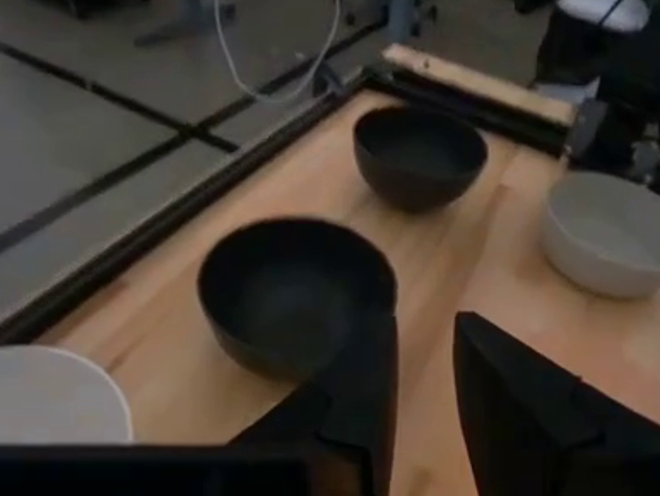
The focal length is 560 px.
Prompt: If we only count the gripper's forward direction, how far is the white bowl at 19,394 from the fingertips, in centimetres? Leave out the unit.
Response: 19.4

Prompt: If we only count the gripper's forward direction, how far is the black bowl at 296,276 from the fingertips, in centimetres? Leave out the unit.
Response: 34.8

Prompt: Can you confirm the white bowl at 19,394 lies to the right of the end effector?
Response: Nope.

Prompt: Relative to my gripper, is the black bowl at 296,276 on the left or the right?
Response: left

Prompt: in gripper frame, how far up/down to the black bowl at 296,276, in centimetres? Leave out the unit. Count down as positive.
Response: 13.3

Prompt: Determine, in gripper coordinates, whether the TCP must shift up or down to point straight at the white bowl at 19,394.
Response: down

